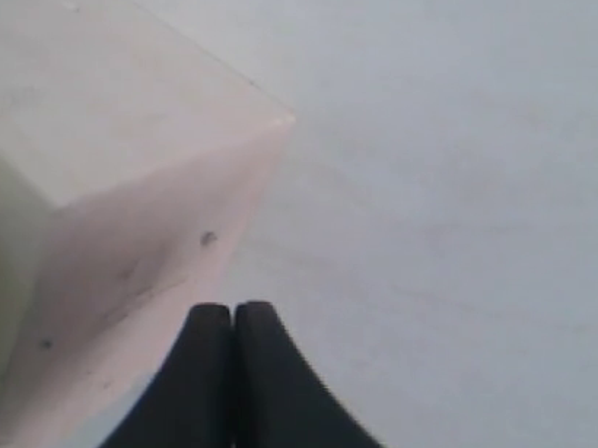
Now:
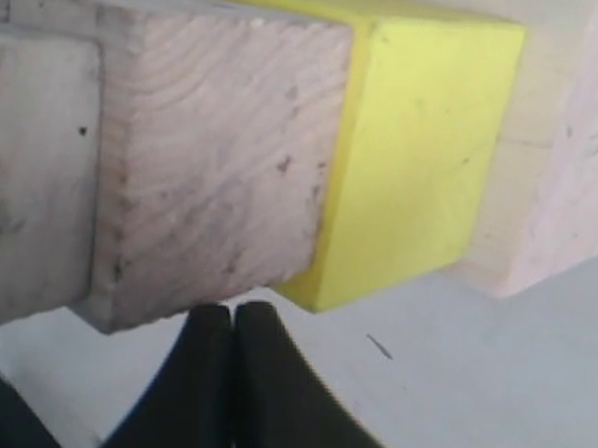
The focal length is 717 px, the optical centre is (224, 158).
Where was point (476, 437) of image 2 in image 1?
out of view
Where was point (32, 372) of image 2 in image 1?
out of view
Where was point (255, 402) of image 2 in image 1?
on the gripper
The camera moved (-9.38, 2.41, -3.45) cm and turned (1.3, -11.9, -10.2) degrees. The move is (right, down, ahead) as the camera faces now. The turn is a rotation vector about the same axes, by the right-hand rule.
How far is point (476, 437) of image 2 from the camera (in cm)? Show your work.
Same point in image 1: out of view, so can't triangulate
Depth by eye ~ 27.7 cm
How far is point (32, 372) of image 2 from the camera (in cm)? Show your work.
Same point in image 1: out of view, so can't triangulate
Depth by eye ~ 56.4 cm
